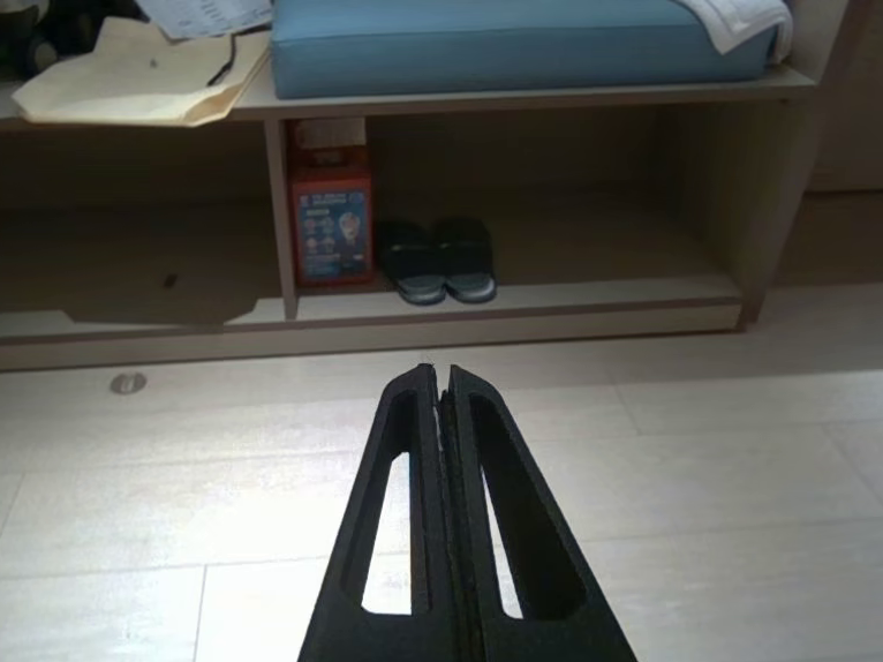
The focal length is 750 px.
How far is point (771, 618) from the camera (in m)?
0.896
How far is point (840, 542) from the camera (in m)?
0.984
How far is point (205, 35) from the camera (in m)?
1.296
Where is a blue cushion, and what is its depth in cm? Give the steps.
Position in the image: (357, 47)
Edges: (272, 49), (768, 49)
Size in the image = 768 − 272 = 496 px
Actual size ≈ 70.2 cm
Distance from the camera = focal length × actual size ÷ size in the image = 750 × 70.2 ÷ 496 = 106.1 cm
